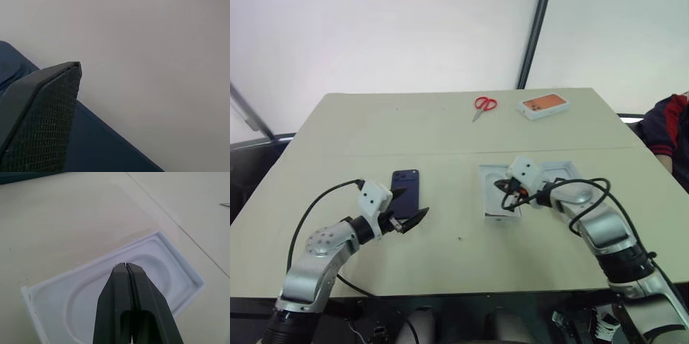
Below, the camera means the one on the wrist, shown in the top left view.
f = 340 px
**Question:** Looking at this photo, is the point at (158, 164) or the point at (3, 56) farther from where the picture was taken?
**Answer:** point at (3, 56)

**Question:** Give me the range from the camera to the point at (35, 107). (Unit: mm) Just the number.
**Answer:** 73

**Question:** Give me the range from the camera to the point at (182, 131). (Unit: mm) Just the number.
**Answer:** 172

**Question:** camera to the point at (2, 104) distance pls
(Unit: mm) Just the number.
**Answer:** 74

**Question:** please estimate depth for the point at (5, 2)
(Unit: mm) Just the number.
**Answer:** 269

